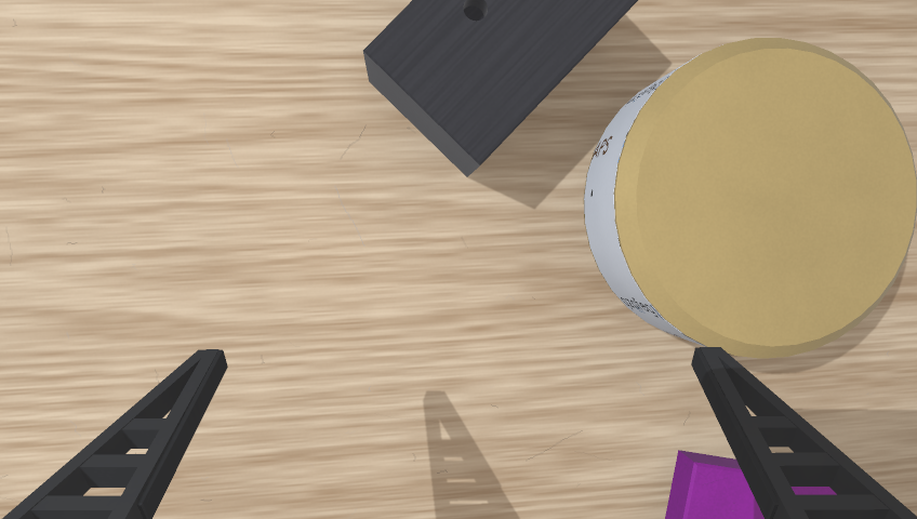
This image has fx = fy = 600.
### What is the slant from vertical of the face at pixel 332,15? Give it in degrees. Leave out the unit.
90

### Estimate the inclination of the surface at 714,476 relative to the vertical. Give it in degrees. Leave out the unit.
90

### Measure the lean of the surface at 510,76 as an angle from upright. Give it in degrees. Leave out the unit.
90

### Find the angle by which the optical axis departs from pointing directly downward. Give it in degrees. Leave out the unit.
6

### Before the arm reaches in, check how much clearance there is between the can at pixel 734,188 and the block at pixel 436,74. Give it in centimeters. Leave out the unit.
1.9

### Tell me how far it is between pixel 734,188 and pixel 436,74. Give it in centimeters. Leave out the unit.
8.2

